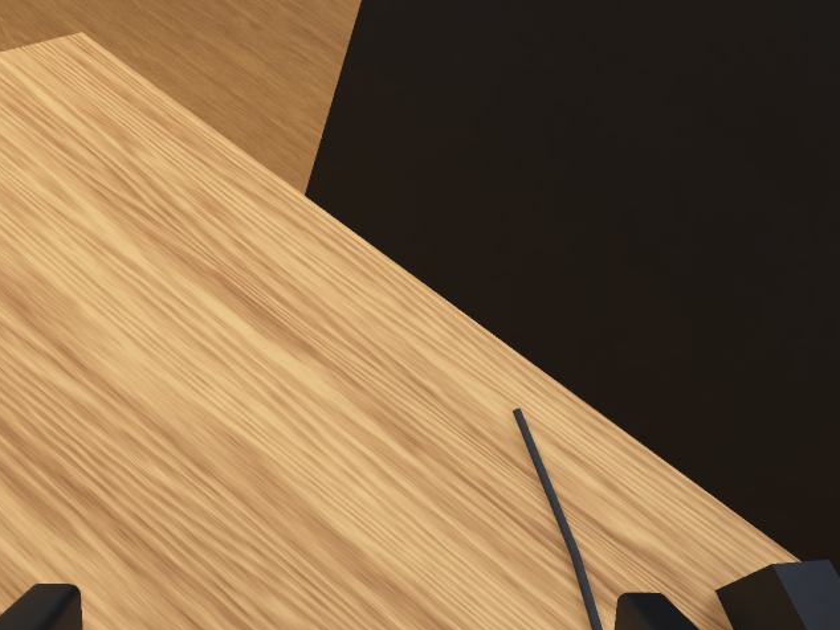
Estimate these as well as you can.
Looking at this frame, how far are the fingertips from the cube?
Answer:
approx. 0.203 metres
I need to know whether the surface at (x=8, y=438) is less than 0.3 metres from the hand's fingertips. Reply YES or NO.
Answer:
YES
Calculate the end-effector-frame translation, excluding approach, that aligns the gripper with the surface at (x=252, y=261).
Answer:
0.048 metres to the left, 0.064 metres up
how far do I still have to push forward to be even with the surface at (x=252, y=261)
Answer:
approx. 0.196 metres
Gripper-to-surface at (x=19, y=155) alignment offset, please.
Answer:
0.157 metres to the left, 0.113 metres up
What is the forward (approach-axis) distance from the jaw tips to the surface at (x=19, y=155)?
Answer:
approx. 0.201 metres
